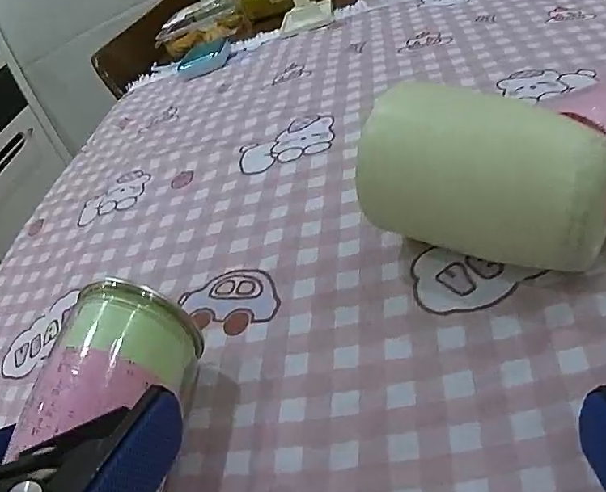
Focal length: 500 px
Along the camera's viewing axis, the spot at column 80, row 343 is 19.1 centimeters out.
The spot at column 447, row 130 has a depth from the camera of 19.4 centimeters.
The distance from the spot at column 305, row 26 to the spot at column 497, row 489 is 60.5 centimeters.
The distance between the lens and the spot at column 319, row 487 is 17.9 centimeters.
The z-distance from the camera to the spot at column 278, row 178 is 35.7 centimeters.
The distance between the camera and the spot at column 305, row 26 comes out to 61.9 centimeters.
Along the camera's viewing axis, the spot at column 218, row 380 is 23.8 centimeters out.
